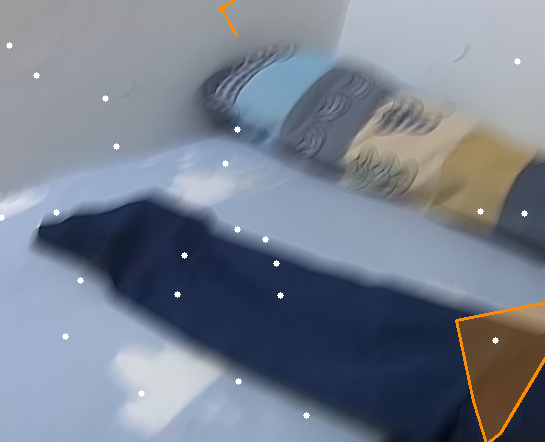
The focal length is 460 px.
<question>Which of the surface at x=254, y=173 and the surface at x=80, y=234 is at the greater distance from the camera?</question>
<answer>the surface at x=254, y=173</answer>
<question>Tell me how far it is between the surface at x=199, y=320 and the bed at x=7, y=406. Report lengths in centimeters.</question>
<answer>18.8 centimeters</answer>
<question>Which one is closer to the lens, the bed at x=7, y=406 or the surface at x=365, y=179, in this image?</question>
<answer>the bed at x=7, y=406</answer>
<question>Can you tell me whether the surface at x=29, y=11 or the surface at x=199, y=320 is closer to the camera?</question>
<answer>the surface at x=199, y=320</answer>
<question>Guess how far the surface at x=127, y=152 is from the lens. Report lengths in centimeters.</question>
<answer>85.3 centimeters</answer>
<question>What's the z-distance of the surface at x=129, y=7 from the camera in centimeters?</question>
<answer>73.0 centimeters</answer>
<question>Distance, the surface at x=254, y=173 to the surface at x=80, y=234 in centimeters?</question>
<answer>35.6 centimeters</answer>
